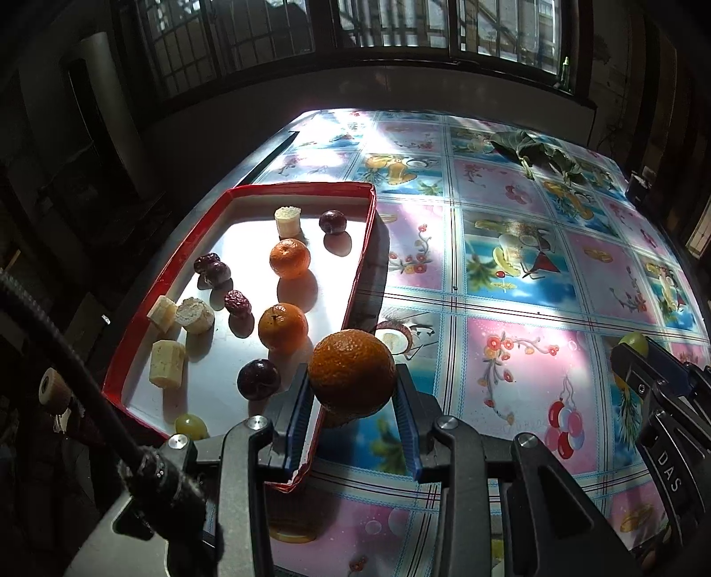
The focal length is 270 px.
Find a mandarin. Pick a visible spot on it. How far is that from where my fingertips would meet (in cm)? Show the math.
Where the fingertips would meet: pixel (352, 371), depth ≈ 13.1 cm
Mandarin: pixel (351, 373), depth ≈ 10.0 cm
Ahead = object depth - fingertip depth = 10.0 - 13.1 = -3.1 cm
Right of the fingertips ≈ 0.0 cm
Down from the fingertips ≈ -0.7 cm
Distance = √(ahead² + right² + down²) = √((-3.1)² + 0.0² + (-0.7)²) = 3.2 cm
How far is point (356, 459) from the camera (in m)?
0.15
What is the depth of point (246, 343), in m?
0.21
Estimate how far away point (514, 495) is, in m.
0.05
